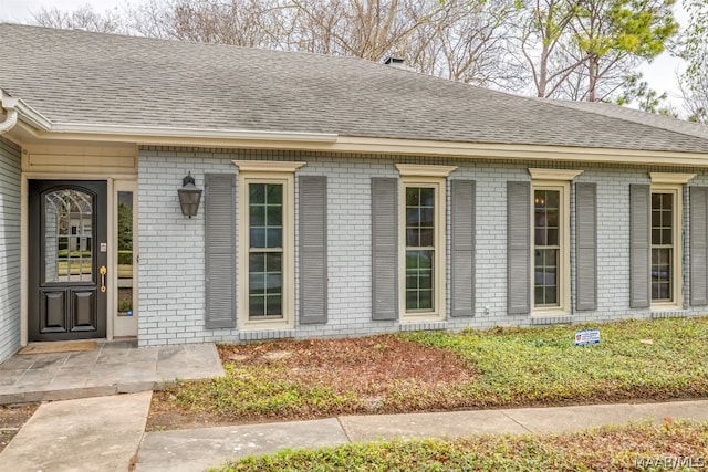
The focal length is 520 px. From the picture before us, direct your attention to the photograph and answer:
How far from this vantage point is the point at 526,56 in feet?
67.6

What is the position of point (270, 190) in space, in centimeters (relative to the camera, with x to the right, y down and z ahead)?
(-109, -59, 684)

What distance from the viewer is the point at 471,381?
198 inches

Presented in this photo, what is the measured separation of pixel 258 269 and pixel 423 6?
1442 centimetres

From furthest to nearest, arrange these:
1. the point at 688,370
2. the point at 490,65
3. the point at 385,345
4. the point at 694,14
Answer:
the point at 490,65 > the point at 694,14 > the point at 385,345 > the point at 688,370

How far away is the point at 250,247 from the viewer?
6.80 metres

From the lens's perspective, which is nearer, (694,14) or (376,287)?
(376,287)

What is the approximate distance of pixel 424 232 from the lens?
7484 mm

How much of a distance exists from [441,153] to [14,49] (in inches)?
263

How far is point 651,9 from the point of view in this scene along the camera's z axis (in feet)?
63.7

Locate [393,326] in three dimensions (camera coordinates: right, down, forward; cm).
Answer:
(54, 125, 721)

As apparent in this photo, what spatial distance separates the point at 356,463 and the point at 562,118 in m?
7.40

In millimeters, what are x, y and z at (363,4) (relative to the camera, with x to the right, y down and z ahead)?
(315, -7756, 17516)

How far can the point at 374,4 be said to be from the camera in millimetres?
17375

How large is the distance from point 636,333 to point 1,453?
727 centimetres

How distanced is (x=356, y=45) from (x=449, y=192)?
11.9 meters

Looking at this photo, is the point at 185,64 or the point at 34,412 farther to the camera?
the point at 185,64

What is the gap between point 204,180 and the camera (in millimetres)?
6438

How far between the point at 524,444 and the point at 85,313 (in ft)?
18.2

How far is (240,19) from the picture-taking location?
17.0 meters

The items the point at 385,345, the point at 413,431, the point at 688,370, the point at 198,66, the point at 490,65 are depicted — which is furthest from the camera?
the point at 490,65

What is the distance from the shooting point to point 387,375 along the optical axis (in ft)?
17.4

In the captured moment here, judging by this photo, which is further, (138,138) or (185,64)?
(185,64)
